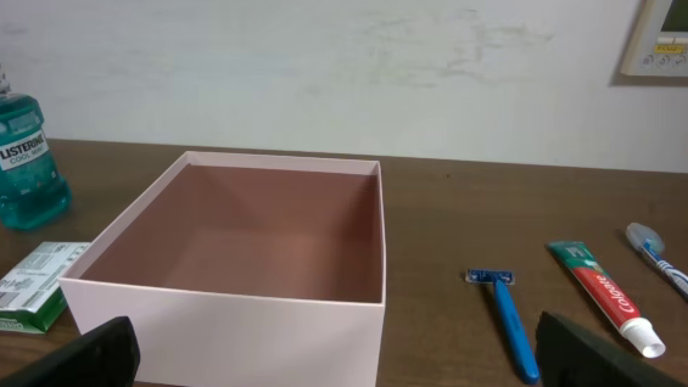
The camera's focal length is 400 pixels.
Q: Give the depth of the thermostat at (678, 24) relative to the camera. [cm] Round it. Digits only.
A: 50
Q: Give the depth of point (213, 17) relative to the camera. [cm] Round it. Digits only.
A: 55
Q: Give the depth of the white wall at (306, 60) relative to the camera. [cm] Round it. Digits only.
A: 57
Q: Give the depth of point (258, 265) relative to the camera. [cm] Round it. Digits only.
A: 38
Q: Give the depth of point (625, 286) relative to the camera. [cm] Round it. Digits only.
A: 38
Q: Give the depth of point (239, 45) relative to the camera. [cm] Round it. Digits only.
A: 56
